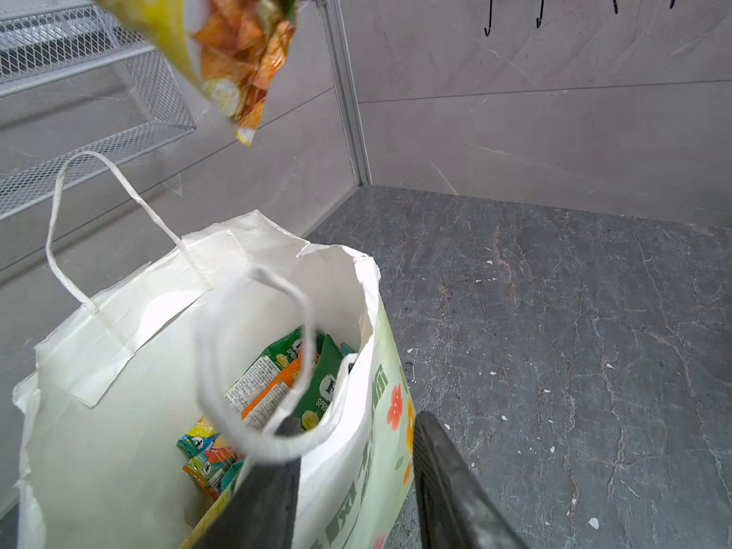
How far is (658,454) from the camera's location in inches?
11.82

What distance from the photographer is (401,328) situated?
0.457 m

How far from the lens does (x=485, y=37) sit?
53.6 cm

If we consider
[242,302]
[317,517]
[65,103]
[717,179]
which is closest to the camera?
[317,517]

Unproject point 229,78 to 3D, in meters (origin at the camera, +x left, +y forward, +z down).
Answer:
(0.070, 0.152, -0.094)

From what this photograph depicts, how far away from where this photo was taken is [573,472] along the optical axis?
0.303m

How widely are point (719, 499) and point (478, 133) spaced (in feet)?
1.923

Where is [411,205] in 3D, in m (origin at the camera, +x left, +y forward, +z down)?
(-0.101, 0.696, -0.148)

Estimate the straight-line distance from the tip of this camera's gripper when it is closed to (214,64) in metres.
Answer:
0.171

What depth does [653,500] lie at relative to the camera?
280mm

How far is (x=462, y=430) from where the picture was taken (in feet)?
1.134

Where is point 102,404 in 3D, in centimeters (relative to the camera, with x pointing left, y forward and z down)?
(17.9, 20.7, 8.2)

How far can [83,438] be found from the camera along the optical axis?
18.9cm

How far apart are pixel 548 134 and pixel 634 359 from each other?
400mm

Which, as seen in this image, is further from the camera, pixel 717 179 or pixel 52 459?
pixel 717 179

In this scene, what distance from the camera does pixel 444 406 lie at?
14.46 inches

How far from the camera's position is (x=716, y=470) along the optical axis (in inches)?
11.24

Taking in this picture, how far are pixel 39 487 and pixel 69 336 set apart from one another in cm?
7.9

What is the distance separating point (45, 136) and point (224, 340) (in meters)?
0.329

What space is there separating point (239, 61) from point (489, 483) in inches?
14.81

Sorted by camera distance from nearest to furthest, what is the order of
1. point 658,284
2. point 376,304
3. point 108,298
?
point 376,304 < point 108,298 < point 658,284

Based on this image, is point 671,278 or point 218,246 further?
point 671,278

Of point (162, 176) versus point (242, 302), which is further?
point (162, 176)

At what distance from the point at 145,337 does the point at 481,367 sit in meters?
0.356

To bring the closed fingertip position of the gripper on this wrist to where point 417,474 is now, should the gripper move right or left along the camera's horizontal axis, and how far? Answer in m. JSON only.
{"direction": "right", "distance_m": 0.018}

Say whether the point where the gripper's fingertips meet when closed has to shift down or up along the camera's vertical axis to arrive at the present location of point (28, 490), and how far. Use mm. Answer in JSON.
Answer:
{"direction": "down", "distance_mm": 42}

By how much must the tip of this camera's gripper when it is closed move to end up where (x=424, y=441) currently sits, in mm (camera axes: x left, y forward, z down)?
(-19, -11, -5)
